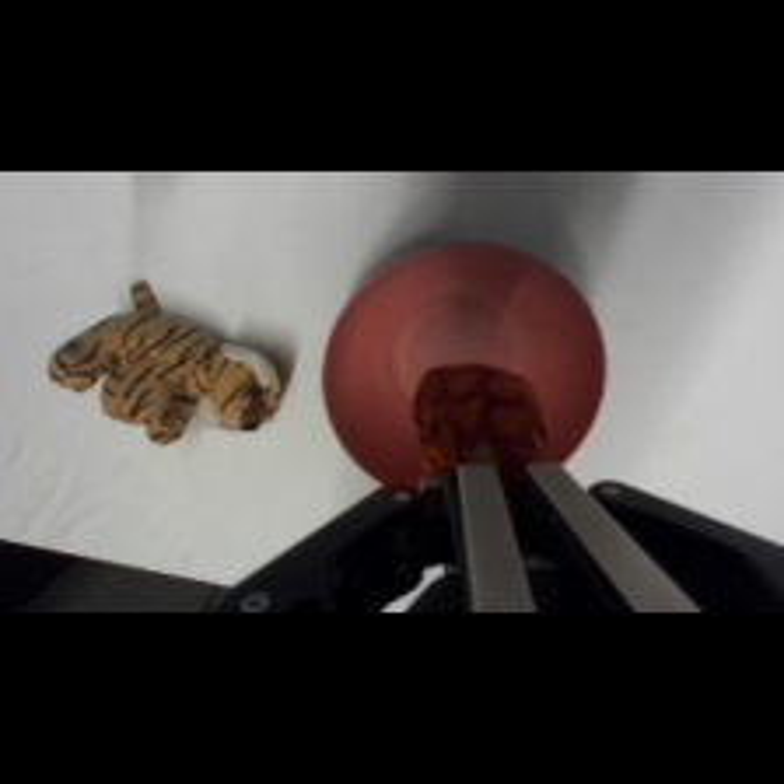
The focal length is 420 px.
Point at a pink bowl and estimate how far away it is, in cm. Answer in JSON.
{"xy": [526, 306], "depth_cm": 27.6}
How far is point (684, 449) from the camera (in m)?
0.33
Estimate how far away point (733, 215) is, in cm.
26.7
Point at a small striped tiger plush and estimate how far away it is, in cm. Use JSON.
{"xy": [162, 372], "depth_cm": 26.6}
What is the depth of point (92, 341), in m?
0.26
